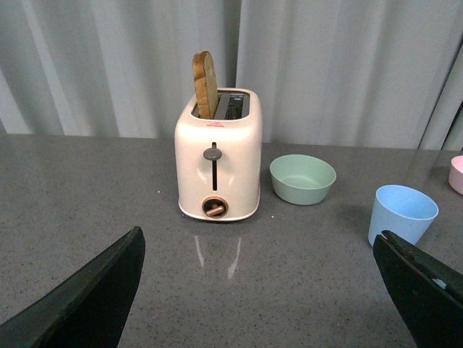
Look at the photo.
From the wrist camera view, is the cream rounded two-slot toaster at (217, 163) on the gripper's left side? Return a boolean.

true

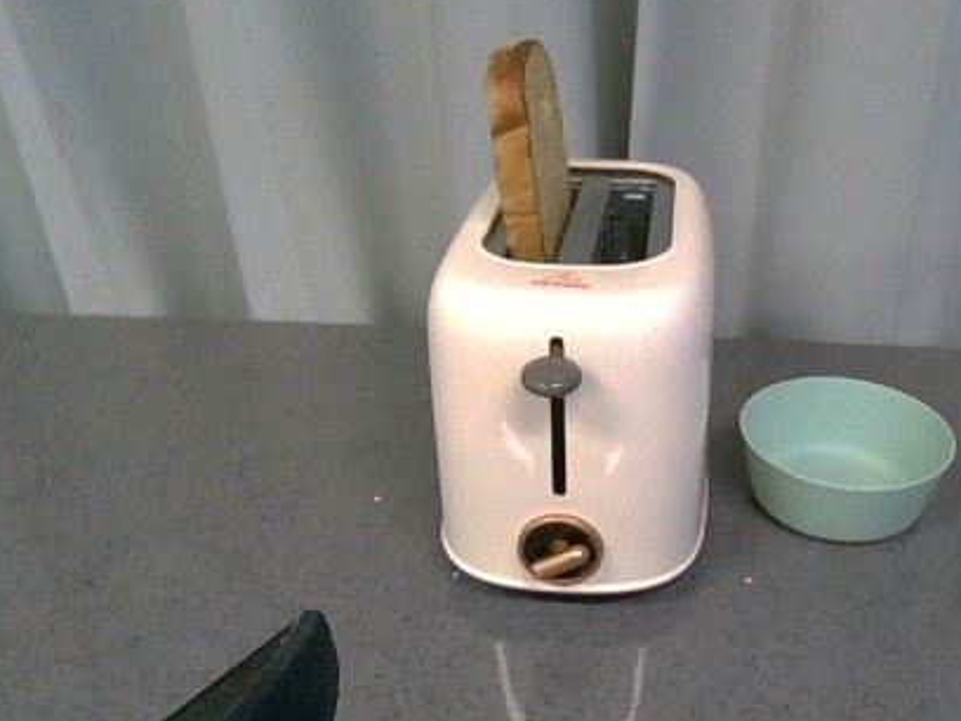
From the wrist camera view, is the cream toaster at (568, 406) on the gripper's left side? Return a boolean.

true

